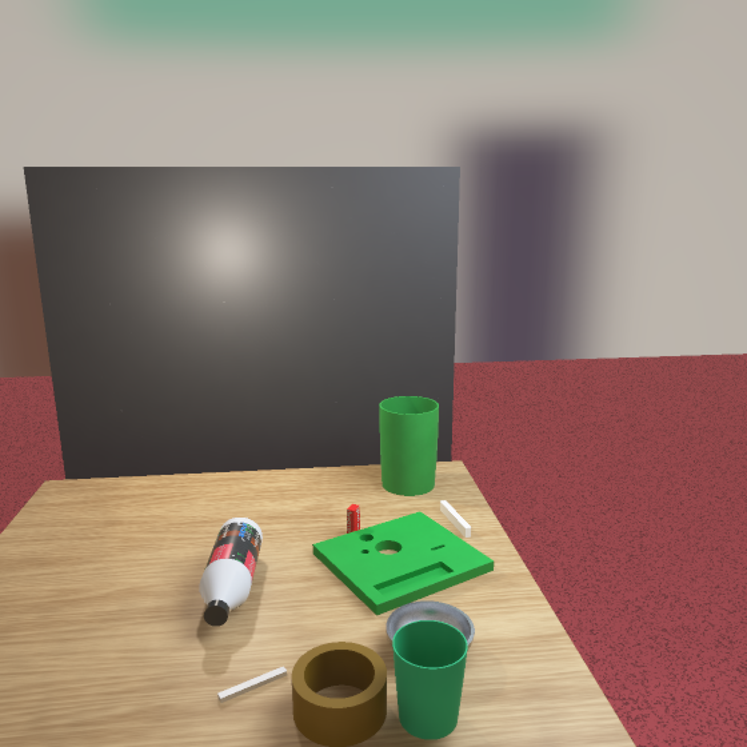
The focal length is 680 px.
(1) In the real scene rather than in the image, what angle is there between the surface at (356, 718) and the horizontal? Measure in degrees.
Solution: 90 degrees
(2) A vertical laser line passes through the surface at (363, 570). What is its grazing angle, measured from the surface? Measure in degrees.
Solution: 90 degrees
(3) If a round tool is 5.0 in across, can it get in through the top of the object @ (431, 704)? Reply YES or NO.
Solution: NO
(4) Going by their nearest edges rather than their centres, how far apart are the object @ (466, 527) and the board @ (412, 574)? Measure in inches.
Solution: 1.0 in
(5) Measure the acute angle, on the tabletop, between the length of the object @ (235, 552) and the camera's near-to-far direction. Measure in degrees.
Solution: 2 degrees
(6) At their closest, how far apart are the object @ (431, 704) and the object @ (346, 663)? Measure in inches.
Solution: 0.4 in
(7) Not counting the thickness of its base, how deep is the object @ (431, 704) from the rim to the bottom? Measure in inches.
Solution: 3.5 in
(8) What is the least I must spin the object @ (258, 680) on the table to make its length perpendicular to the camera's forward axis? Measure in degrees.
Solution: 33 degrees
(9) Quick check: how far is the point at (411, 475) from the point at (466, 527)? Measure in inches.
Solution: 6.7 in
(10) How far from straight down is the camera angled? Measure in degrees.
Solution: 74 degrees
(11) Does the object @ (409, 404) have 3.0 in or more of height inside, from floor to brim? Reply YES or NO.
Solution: YES
